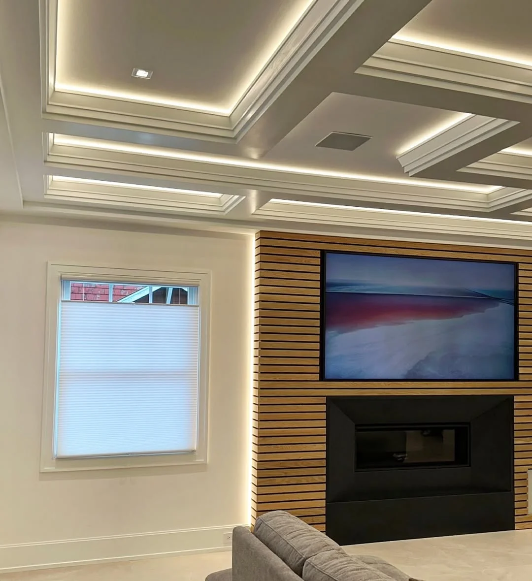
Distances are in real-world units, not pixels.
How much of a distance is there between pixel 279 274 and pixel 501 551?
280cm

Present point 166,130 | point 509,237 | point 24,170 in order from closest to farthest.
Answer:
point 166,130 → point 24,170 → point 509,237

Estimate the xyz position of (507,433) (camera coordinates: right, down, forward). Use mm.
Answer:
(2164, 1282, 5570)

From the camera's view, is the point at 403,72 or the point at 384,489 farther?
the point at 384,489

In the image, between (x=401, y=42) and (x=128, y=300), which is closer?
(x=401, y=42)

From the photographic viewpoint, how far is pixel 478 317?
5.58m

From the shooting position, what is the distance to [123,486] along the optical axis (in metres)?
4.61

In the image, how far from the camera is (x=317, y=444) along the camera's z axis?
5.01m

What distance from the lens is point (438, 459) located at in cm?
545

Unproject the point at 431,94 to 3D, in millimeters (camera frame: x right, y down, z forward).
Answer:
(629, -745, 2365)

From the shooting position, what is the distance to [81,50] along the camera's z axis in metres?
2.34

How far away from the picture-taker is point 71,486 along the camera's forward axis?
448cm

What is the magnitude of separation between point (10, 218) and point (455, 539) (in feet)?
14.2

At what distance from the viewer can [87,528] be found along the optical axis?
450 cm

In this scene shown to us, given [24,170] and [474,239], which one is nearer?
[24,170]

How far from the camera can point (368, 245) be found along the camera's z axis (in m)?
5.28

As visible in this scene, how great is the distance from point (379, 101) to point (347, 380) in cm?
287

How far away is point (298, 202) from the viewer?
475 cm

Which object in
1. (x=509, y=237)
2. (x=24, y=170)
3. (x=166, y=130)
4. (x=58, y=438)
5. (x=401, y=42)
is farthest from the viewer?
(x=509, y=237)

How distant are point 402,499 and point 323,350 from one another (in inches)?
55.4

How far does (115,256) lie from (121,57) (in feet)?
8.16

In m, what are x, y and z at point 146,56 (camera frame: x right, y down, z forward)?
(-0.46, -0.89, 2.38)

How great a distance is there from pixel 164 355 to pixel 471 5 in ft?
11.3
